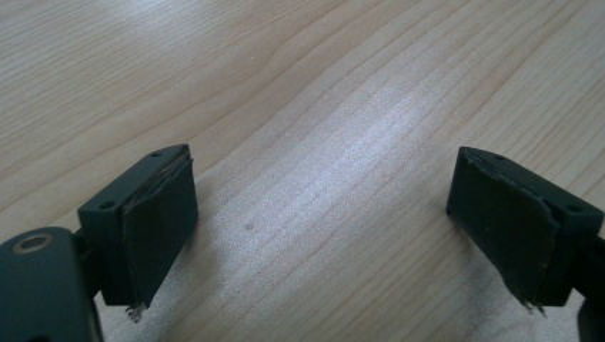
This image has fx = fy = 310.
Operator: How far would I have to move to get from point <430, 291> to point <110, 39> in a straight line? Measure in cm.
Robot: 15.7 centimeters
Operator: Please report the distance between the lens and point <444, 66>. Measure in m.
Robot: 0.129 meters
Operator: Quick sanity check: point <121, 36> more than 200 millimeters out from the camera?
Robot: no
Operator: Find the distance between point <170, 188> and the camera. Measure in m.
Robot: 0.076 meters
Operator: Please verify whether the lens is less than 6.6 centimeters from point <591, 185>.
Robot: no
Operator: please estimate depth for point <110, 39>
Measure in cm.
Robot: 13.1 centimeters
